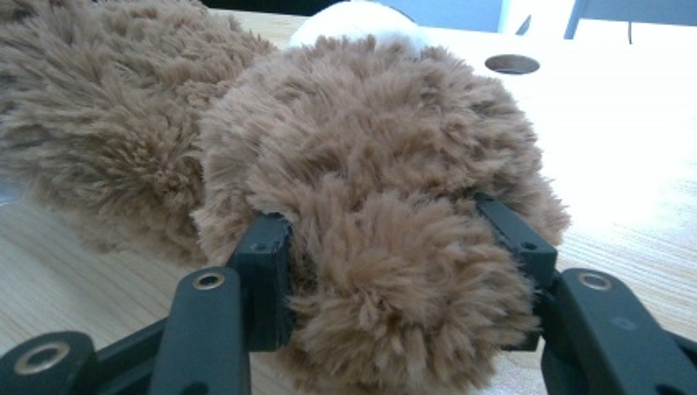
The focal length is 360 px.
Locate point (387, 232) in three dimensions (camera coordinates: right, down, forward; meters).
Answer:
(0.008, 0.008, 0.075)

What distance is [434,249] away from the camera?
0.073m

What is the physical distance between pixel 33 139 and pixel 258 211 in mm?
95

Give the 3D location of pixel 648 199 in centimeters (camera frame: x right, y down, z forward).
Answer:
(16.8, 0.2, 19.8)

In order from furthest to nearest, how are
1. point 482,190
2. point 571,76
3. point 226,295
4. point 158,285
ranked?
1. point 571,76
2. point 158,285
3. point 482,190
4. point 226,295

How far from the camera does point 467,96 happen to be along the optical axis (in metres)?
0.094

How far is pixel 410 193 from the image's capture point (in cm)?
8.0

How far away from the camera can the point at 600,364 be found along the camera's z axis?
0.050m

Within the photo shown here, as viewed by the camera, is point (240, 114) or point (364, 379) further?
point (240, 114)

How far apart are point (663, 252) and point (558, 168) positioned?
0.072 meters

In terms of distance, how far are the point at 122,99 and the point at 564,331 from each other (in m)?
0.159

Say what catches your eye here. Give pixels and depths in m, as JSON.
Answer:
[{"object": "teddy bear", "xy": [370, 204], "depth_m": 0.078}]

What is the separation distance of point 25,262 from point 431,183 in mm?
241

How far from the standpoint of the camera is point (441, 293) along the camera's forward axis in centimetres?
7.0

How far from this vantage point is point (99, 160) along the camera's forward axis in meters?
0.124

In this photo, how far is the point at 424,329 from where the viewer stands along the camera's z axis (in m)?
0.070

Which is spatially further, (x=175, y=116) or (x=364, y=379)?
(x=175, y=116)

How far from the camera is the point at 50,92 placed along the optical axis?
121 millimetres
